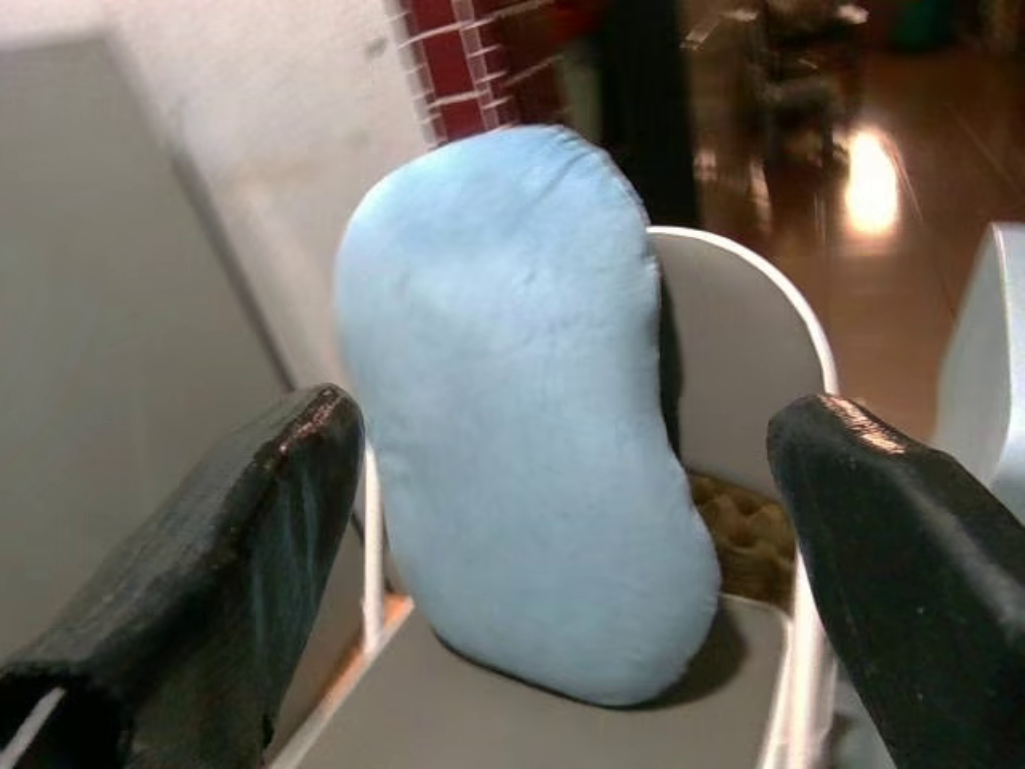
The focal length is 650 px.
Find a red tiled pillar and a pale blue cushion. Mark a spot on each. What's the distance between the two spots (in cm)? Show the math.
Red tiled pillar: at (473, 56), depth ≈ 51.7 cm
Pale blue cushion: at (522, 401), depth ≈ 47.9 cm
Gap in the image plane ≈ 27.8 cm
Depth gap = 51.7 − 47.9 = 3.8 cm
Total distance = √(gap in the image plane² + depth gap²) = √(27.8² + 3.8²) = 28.1 cm
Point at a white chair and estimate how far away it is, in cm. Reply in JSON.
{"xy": [745, 345], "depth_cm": 47.3}
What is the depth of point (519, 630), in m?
0.533
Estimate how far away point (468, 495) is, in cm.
53.0
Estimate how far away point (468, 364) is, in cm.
50.0
